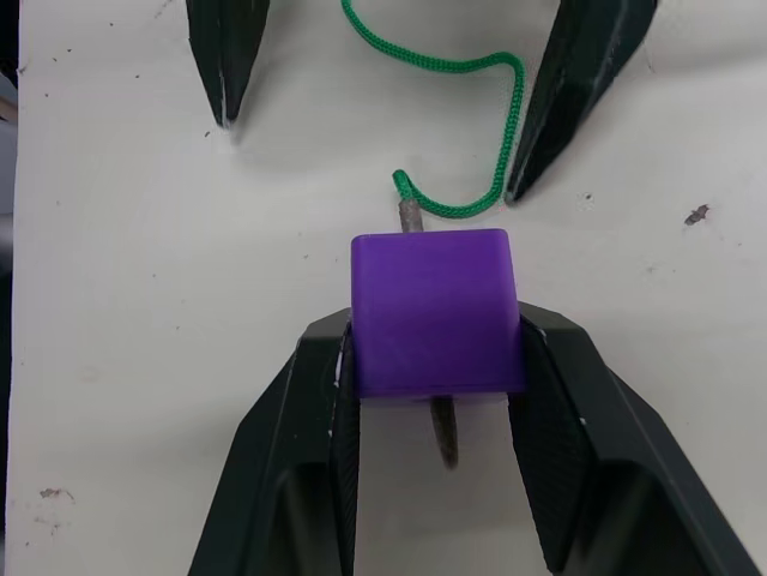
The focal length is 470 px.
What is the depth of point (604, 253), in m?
0.11
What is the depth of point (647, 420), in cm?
6.2
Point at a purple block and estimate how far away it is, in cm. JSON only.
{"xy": [434, 312], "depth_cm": 8.0}
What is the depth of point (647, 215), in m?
0.11
